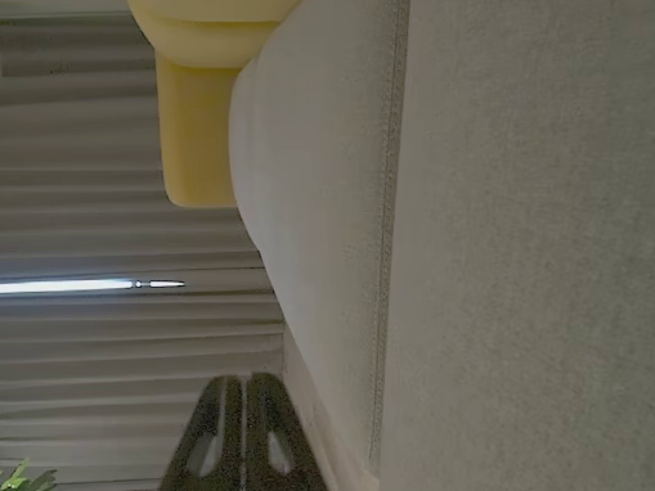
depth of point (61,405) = 376.4 centimetres
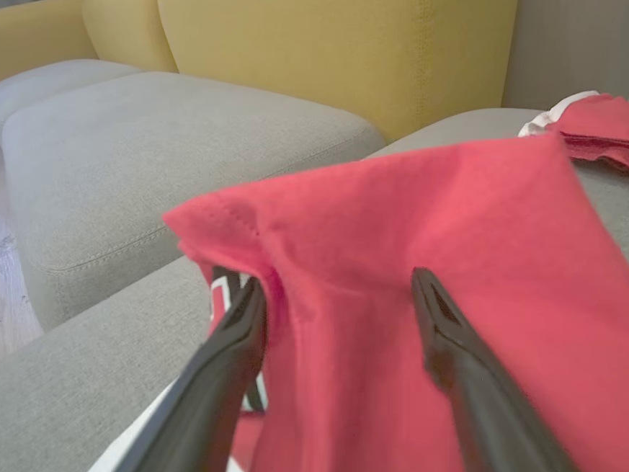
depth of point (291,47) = 78.0 centimetres
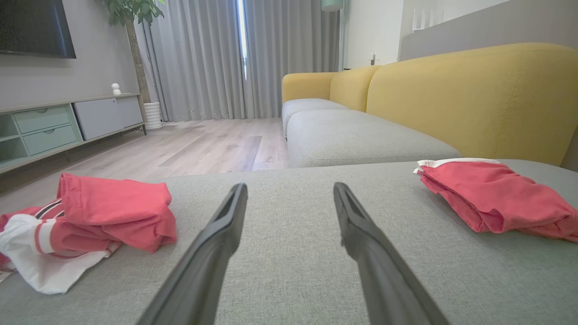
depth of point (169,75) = 339.2 centimetres
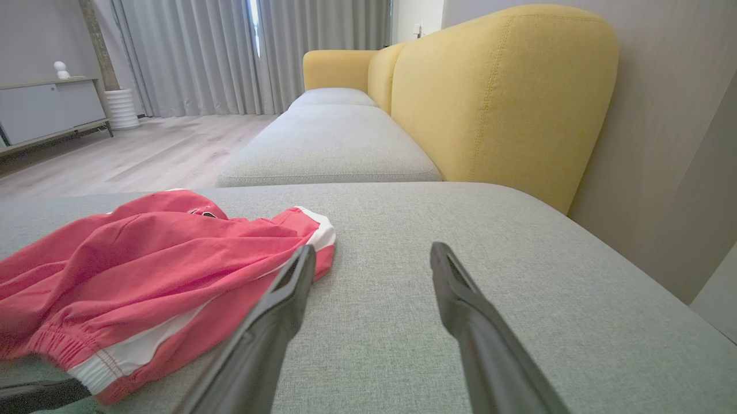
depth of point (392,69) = 155.2 centimetres
